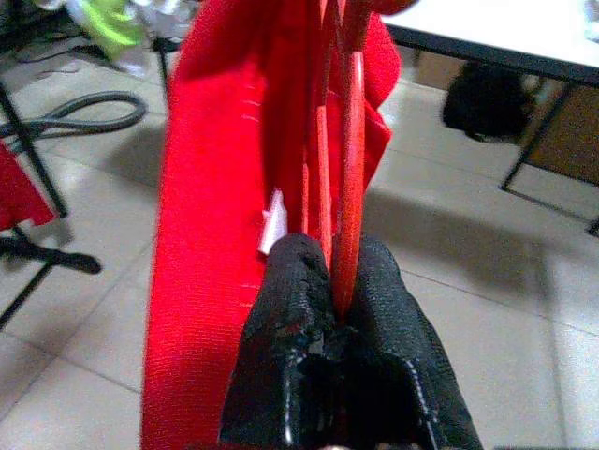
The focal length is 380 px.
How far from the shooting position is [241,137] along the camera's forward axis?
6.44 inches

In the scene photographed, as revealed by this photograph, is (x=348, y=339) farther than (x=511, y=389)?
No

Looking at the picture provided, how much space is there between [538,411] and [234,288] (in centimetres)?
96.9

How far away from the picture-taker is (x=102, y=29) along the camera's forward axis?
514mm

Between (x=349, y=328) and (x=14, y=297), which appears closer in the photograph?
(x=349, y=328)

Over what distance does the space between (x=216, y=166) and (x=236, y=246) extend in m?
0.036

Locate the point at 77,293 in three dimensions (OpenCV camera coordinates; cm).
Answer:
(-54.3, 17.8, 90.1)

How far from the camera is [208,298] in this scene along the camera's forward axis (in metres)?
0.123

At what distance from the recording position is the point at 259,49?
0.534 ft

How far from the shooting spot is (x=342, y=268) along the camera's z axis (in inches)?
2.64

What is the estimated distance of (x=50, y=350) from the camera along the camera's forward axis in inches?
32.35

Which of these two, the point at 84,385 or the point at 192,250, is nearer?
the point at 192,250

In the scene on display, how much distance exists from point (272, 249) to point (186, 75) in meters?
0.105

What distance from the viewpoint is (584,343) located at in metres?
0.918

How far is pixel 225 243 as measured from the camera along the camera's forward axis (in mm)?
139

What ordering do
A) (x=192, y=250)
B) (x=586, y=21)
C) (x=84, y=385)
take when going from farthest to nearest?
1. (x=84, y=385)
2. (x=586, y=21)
3. (x=192, y=250)

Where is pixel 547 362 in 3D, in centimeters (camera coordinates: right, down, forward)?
(59.6, 34.0, 88.6)

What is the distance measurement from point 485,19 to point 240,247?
487mm

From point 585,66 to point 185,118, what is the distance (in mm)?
433

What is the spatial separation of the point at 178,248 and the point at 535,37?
494 mm

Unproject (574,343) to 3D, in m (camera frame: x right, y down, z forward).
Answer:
(0.684, 0.305, 0.917)

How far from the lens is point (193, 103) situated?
0.513ft

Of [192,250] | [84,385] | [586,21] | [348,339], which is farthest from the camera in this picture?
[84,385]
